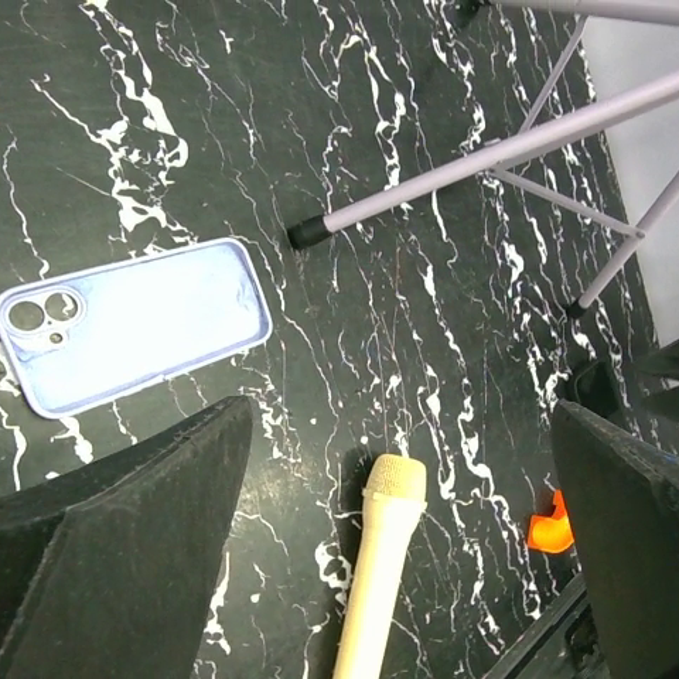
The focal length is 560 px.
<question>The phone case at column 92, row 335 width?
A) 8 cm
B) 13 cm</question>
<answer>A)</answer>
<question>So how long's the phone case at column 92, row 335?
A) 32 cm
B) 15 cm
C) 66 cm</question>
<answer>B)</answer>
